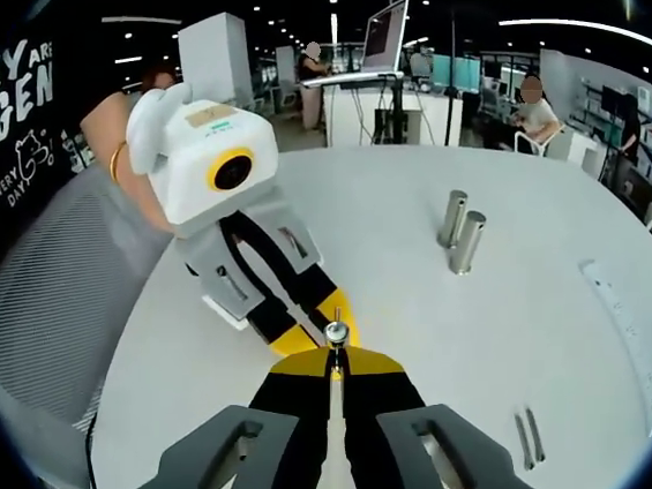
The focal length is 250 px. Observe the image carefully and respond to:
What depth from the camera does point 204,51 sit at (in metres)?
2.56

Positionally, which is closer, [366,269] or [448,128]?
[366,269]

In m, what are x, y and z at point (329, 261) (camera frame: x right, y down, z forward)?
(0.004, 0.018, 0.257)

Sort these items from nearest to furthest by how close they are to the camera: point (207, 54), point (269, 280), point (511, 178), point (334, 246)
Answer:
point (269, 280), point (334, 246), point (511, 178), point (207, 54)

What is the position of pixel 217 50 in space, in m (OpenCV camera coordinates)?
(-1.684, -3.004, 2.597)

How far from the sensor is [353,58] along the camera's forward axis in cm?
387.6

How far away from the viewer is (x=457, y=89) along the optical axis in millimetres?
1308

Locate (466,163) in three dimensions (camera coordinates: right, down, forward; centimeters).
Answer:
(31.0, -17.7, 45.1)

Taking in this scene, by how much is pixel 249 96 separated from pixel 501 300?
477.1 cm

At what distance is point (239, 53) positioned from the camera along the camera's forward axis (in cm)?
302.0

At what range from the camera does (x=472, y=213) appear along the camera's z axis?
19.3 cm

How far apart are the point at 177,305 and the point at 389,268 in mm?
227

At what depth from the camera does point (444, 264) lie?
0.778ft

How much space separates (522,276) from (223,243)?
0.29 m

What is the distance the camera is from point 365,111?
5.581ft

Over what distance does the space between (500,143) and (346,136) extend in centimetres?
153.2

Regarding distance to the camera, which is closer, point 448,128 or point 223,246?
point 223,246

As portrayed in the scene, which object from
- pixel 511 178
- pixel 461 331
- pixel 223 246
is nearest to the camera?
pixel 223 246

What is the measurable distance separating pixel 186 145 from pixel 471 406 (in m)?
0.24

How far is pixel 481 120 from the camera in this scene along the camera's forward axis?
2969mm

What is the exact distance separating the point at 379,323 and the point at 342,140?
1.90 m

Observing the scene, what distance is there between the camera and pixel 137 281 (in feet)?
0.85

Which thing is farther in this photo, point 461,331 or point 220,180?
point 461,331
